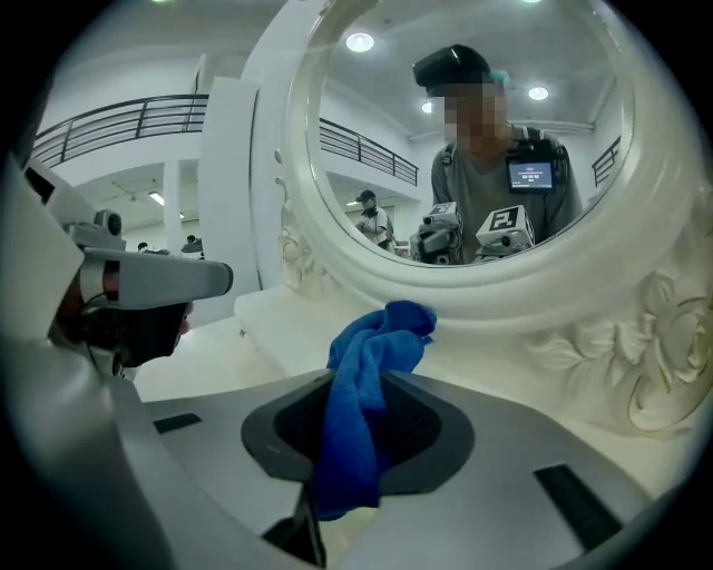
> How far does the camera sit from the spot at pixel (x=253, y=214)?
[a] 73.6 centimetres [b] 306.6 centimetres [c] 625.7 centimetres [d] 150.3 centimetres
[a] 73.6 centimetres
> How far does the camera sit from the spot at pixel (x=508, y=269)?
[a] 10.6 centimetres [b] 5.0 centimetres [c] 2.3 centimetres
[a] 10.6 centimetres
> How far does the camera sit from the spot at pixel (x=293, y=226)?
[a] 13.8 centimetres [b] 51.0 centimetres [c] 33.0 centimetres [d] 21.3 centimetres
[c] 33.0 centimetres
> How far does the camera sit from the spot at pixel (x=460, y=347)?
[a] 14.4 centimetres [b] 6.9 centimetres
[a] 14.4 centimetres
> How far does the camera sit from the spot at pixel (x=212, y=196)?
[a] 108.5 centimetres [b] 32.9 centimetres [c] 59.7 centimetres [d] 197.0 centimetres
[c] 59.7 centimetres
